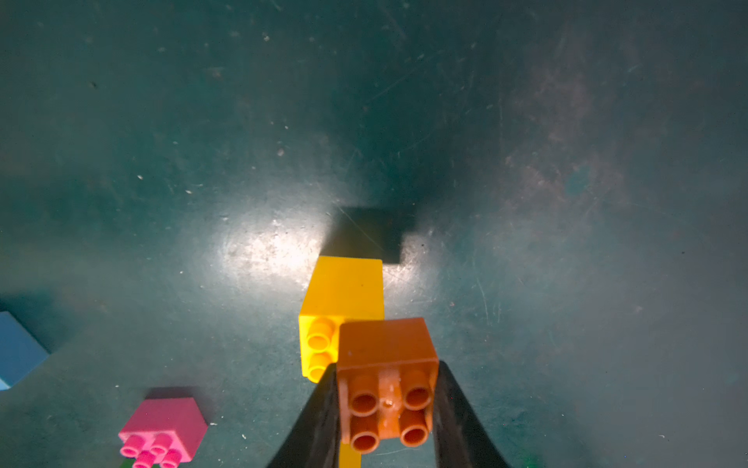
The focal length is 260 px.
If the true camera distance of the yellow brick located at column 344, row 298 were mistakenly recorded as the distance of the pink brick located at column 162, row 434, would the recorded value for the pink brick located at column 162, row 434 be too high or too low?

too low

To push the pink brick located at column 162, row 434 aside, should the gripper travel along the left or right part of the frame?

left

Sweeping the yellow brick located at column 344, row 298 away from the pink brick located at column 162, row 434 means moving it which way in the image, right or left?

right

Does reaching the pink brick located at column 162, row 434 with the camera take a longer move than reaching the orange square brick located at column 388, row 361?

yes

